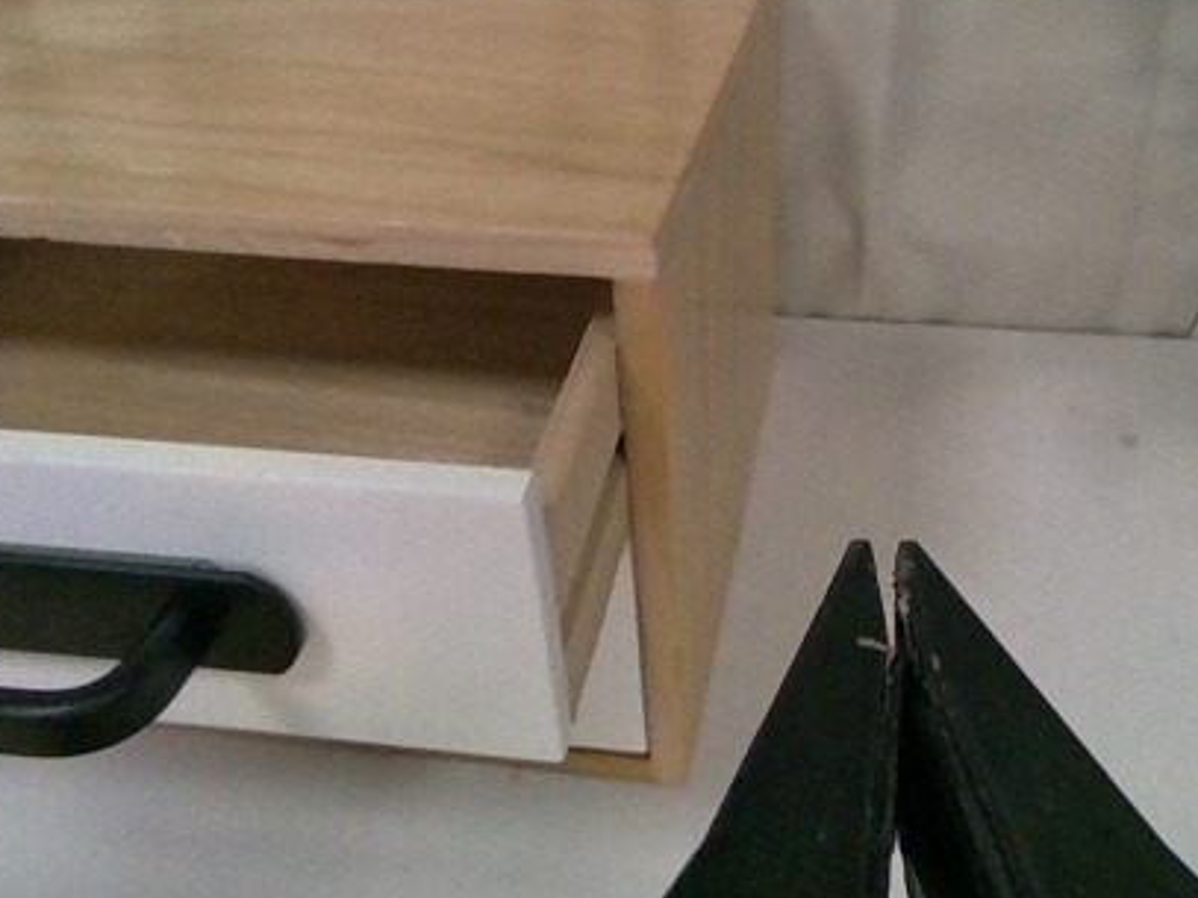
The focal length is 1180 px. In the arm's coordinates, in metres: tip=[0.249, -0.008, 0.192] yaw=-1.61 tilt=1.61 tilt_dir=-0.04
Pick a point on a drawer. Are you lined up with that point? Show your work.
Drawer: at (419, 581)
Going straight down, the gripper lands: below the picture
Offset right in the picture ≈ -0.076 m
Offset up in the picture ≈ 0.101 m
Picture right, in the arm's axes = (cos(yaw), sin(yaw)) = (cos(-1.61), sin(-1.61)) = (-0.039, -0.999)
Picture up, in the arm's axes = (-sin(yaw), cos(yaw)) = (0.999, -0.039)
Move = offset right × picture right + offset up × picture up = -0.076 × (-0.039, -0.999) + 0.101 × (0.999, -0.039) = (0.104, 0.072) m
Goal = tip + move = (0.249, -0.008) + (0.104, 0.072) = (0.353, 0.064) m
Length of the move = √(0.104² + 0.072²) = 0.126 m
Lined up (within 0.02 m)? 0.126 ≥ 0.02, so no
